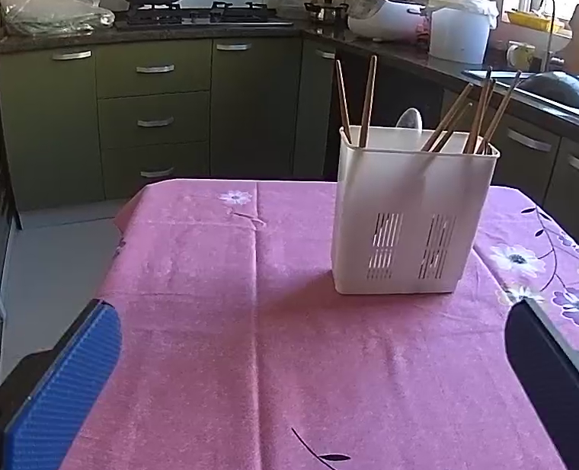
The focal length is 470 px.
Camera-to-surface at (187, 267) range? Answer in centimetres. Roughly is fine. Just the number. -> 49
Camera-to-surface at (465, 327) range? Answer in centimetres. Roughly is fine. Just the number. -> 43
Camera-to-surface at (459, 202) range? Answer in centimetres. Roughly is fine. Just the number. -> 41
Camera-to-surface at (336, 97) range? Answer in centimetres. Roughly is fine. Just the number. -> 173
